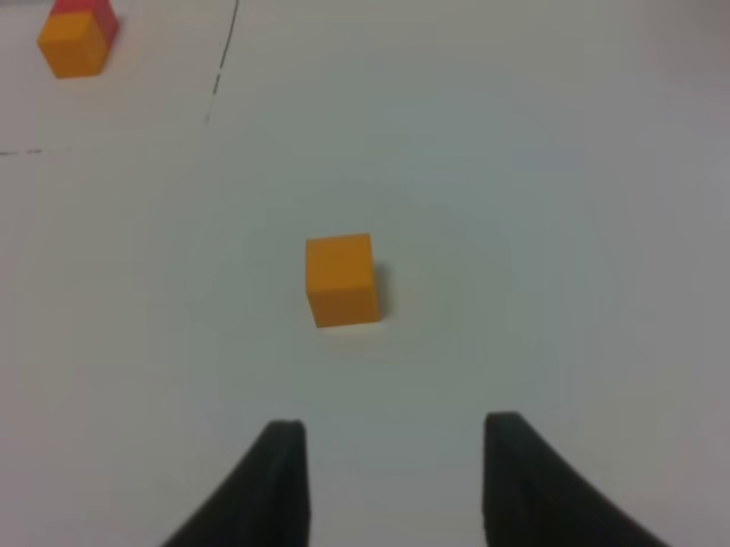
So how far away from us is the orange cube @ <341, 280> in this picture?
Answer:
Roughly 15.3 inches.
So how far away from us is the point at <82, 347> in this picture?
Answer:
Roughly 16.9 inches.
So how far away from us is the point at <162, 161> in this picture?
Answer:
Roughly 21.0 inches.
